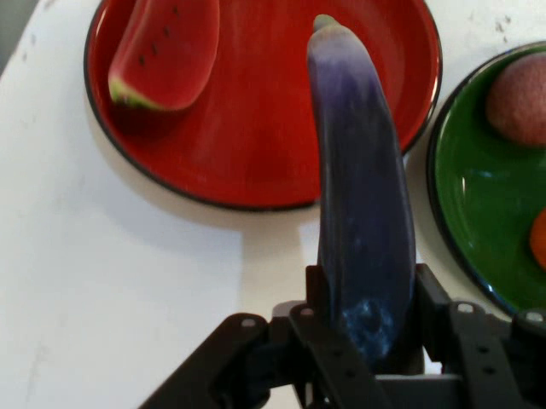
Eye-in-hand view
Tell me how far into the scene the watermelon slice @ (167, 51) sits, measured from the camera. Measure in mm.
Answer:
324 mm.
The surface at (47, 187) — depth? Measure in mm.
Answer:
356 mm.
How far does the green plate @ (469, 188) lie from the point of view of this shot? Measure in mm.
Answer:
352 mm.
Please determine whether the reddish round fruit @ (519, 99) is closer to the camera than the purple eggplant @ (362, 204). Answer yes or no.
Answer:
No.
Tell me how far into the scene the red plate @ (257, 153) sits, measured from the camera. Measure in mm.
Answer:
360 mm.
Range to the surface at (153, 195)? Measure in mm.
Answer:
354 mm.
